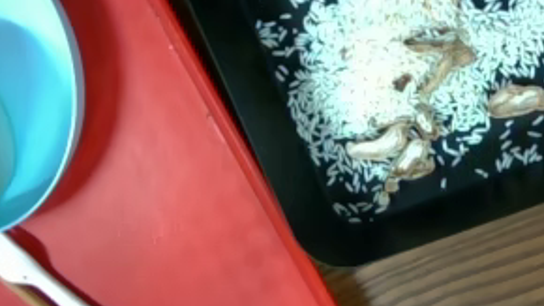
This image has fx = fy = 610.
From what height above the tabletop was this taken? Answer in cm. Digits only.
30.4
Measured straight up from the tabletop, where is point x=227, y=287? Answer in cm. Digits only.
0.0
